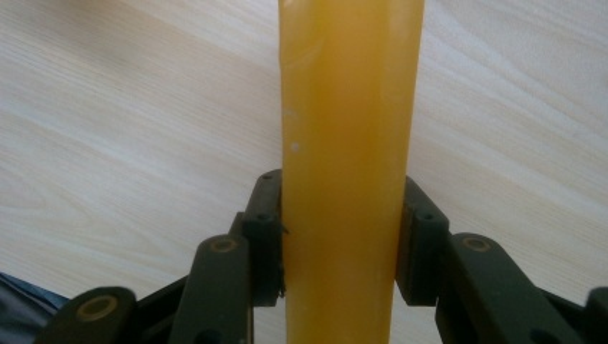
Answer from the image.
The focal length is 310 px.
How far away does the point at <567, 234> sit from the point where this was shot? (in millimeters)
170
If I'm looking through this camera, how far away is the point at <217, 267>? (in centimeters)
6.2
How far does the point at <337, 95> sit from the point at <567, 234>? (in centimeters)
17.9
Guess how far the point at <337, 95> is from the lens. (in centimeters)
6.8
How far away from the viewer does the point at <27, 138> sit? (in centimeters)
17.7
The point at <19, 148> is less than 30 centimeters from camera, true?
Yep.
